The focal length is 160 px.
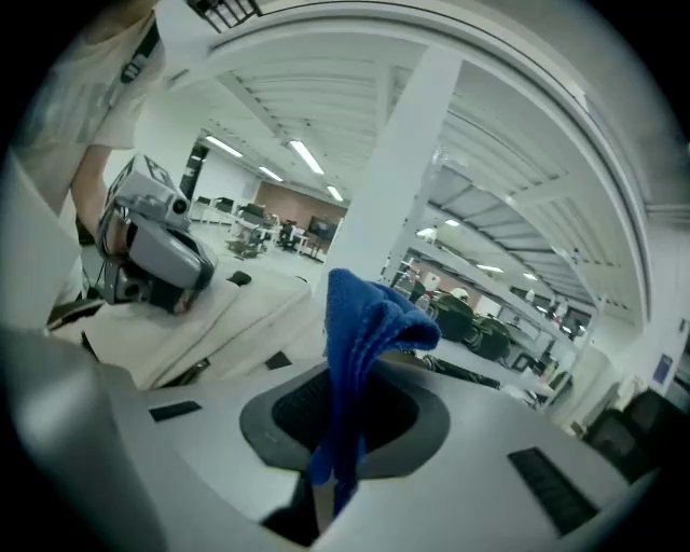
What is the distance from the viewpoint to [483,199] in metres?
0.697

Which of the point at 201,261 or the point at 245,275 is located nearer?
the point at 201,261

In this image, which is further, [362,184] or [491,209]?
[491,209]

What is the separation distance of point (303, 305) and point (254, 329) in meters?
0.090

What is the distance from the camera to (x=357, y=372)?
0.274 feet

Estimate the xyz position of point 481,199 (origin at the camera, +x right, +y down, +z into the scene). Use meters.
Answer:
(0.736, -0.428, 0.711)

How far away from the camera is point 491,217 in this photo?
2.669ft

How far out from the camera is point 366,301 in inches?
3.79

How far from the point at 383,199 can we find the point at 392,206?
44mm

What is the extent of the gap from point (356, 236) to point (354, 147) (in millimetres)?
2631

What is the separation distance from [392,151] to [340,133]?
2.299 metres

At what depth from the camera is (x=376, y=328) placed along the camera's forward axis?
8.8 centimetres

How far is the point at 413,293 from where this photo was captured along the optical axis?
0.801 meters

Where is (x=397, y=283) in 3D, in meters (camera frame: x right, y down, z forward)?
(0.229, 0.032, 0.766)

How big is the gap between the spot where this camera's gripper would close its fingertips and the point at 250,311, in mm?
130

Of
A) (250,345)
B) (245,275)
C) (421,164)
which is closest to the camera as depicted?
(250,345)

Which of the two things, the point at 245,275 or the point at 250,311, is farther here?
the point at 245,275

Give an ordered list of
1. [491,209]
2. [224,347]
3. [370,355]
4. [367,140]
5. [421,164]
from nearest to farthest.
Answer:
[370,355] < [224,347] < [421,164] < [491,209] < [367,140]

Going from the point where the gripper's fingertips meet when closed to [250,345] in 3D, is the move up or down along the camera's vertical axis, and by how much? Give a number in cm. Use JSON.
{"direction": "down", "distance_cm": 2.3}

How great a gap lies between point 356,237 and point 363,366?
558 millimetres

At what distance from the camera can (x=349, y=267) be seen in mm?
629

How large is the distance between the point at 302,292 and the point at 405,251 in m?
0.545

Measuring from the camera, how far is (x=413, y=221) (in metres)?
0.623

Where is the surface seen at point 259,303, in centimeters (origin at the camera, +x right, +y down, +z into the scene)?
(-11.5, 3.5, 18.9)

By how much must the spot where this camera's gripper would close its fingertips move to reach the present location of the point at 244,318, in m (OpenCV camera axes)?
(-0.112, -0.005, 0.055)

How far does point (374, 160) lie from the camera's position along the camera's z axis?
545 millimetres

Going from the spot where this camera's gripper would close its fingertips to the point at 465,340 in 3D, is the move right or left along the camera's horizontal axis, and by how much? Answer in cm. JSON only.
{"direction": "right", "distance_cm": 76.7}
